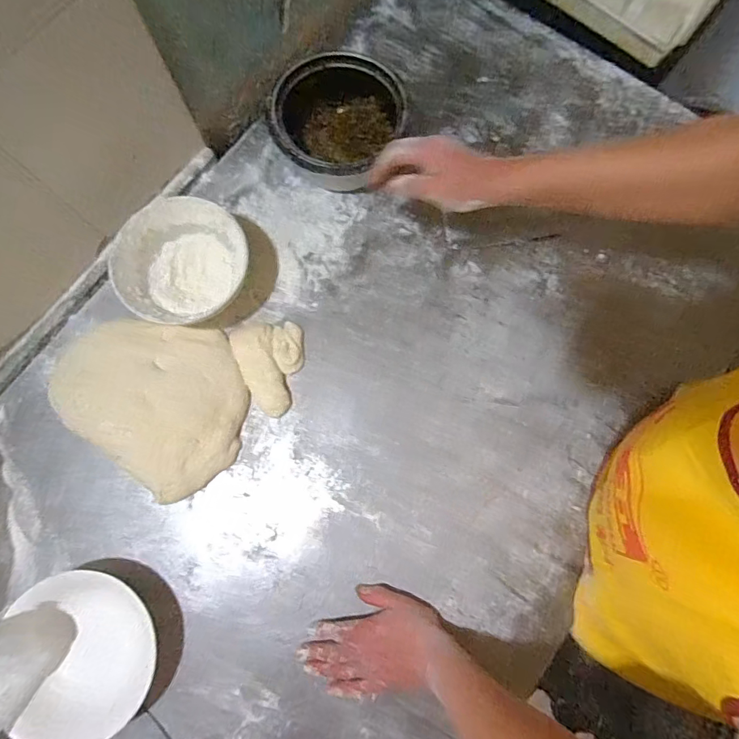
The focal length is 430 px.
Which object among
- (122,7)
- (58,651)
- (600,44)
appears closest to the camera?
(122,7)

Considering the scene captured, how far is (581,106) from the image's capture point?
68.2 cm

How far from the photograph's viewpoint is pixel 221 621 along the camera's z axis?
1.721ft

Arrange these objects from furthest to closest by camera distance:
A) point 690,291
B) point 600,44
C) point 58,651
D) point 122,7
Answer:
point 600,44, point 690,291, point 58,651, point 122,7

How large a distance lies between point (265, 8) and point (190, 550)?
0.73 m

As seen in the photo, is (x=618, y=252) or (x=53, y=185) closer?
(x=53, y=185)

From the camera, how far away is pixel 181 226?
0.58 metres

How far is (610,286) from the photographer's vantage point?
2.054 ft

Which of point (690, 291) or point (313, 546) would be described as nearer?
point (313, 546)

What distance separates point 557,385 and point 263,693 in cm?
53.6

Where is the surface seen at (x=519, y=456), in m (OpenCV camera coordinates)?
(0.200, 0.116, 0.573)

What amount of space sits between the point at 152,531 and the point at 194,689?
18.8 centimetres

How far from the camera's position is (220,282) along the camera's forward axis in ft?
1.92

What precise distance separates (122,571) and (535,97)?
0.90 m

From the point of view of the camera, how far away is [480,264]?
2.059 ft

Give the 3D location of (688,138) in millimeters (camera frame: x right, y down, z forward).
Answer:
(275, -199, 372)

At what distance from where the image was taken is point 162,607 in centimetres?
52.1

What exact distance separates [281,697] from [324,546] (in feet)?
0.57

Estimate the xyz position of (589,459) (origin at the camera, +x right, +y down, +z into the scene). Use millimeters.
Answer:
(293, 120, 574)

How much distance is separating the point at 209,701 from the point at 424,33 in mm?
1008

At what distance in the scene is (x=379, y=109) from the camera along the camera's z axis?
63.1 cm

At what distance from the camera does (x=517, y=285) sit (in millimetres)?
622
